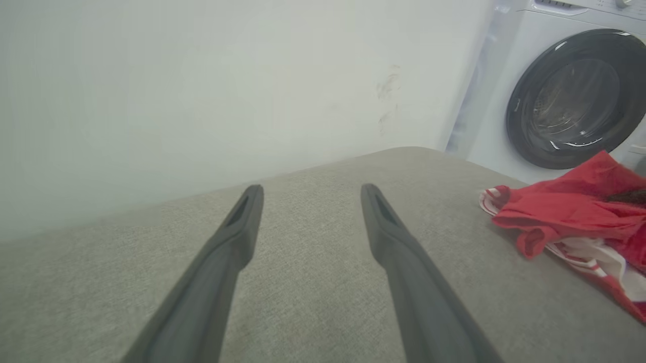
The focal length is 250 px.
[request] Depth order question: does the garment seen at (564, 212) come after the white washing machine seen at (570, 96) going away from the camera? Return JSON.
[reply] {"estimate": false}
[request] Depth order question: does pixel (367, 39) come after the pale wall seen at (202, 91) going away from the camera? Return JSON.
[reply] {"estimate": true}
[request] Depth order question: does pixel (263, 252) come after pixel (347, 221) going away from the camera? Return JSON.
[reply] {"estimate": false}
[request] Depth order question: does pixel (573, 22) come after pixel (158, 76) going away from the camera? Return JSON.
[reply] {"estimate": true}
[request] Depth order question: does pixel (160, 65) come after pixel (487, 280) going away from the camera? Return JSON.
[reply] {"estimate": true}
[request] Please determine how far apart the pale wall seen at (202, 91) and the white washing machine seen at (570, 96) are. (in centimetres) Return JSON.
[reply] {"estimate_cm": 108.9}
